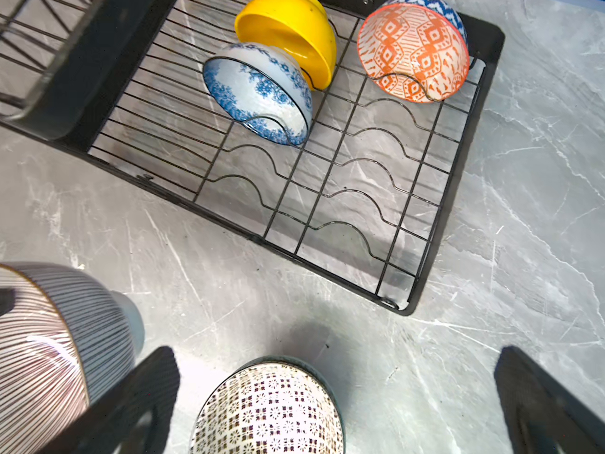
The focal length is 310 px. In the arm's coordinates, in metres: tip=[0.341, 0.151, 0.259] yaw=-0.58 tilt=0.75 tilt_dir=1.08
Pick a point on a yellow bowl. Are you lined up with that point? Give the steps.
Yellow bowl: pixel (282, 20)
Going straight down, the gripper lands at: (358, 302)
Error right in the picture ~ -0.062 m
Error up in the picture ~ 0.235 m
Picture right, in the arm's axes = (cos(yaw), sin(yaw)) = (cos(-0.58), sin(-0.58)) = (0.836, -0.548)
Picture up, in the arm's axes = (-sin(yaw), cos(yaw)) = (0.548, 0.836)
Move = error right * picture right + error up * picture up = -0.062 * (0.836, -0.548) + 0.235 * (0.548, 0.836) = (0.077, 0.230) m
Target = tip + move = (0.341, 0.151) + (0.077, 0.230) = (0.418, 0.381) m
Distance to move = sqrt(0.077**2 + 0.230**2) = 0.243 m
Lined up (within 0.02 m)? 0.243 >= 0.02, so no
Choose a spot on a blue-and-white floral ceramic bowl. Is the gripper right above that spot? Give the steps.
Blue-and-white floral ceramic bowl: pixel (273, 100)
Going straight down, the gripper lands at: (358, 302)
Error right in the picture ~ -0.093 m
Error up in the picture ~ 0.210 m
Picture right, in the arm's axes = (cos(yaw), sin(yaw)) = (cos(-0.58), sin(-0.58)) = (0.836, -0.548)
Picture up, in the arm's axes = (-sin(yaw), cos(yaw)) = (0.548, 0.836)
Move = error right * picture right + error up * picture up = -0.093 * (0.836, -0.548) + 0.210 * (0.548, 0.836) = (0.037, 0.227) m
Target = tip + move = (0.341, 0.151) + (0.037, 0.227) = (0.378, 0.378) m
Distance to move = sqrt(0.037**2 + 0.227**2) = 0.230 m
Lined up (within 0.02 m)? 0.230 >= 0.02, so no
